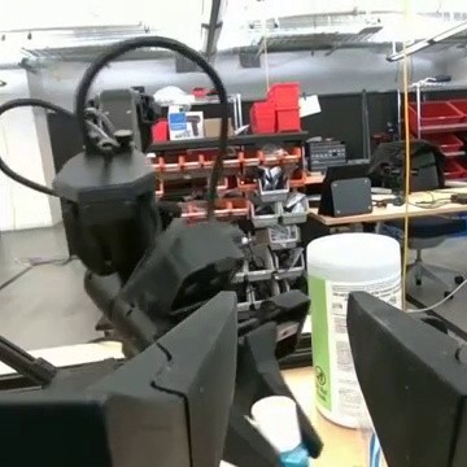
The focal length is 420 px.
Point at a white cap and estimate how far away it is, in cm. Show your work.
Pixel: (273, 409)
Opposite edges: (257, 427), (297, 421)
Size in pixels = sqrt((297 - 257)**2 + (427 - 421)**2) = 40 px
Real size ~ 2.2 cm
Distance = focal length * real size / size in pixels = 420 * 2.2 / 40 = 23.1 cm
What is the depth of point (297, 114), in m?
2.148
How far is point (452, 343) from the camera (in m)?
0.075
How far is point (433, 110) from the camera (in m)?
4.651
